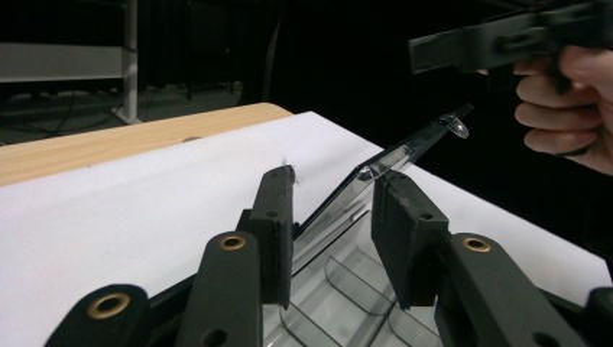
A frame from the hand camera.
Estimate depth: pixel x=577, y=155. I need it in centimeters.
23.5
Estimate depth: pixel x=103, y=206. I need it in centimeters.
26.3
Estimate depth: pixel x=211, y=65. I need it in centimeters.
237.4
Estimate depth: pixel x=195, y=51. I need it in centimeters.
219.2
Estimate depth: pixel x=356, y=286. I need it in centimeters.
26.7
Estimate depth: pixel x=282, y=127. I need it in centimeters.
50.2
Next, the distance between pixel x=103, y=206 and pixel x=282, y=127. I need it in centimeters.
29.1
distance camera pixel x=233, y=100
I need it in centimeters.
239.2
